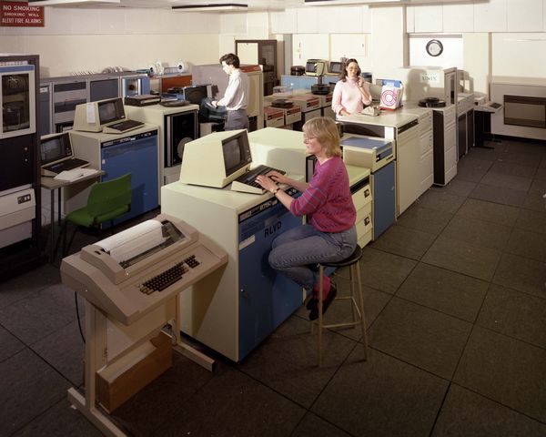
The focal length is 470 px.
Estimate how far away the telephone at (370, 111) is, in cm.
505.9
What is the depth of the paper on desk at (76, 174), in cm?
417.6
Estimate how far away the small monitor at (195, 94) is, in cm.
593.4
